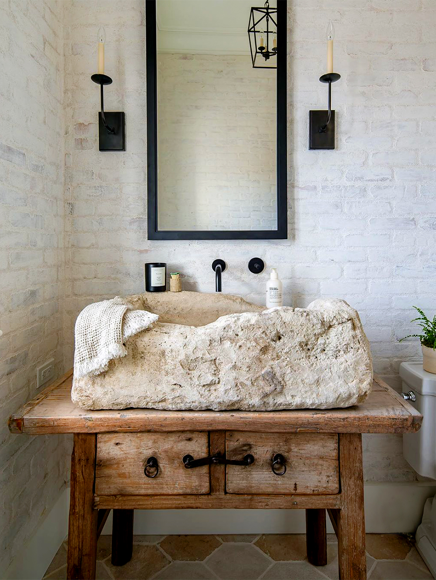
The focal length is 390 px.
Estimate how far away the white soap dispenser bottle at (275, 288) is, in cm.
152.1
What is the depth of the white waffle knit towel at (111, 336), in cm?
106.2
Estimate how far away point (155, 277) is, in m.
1.556
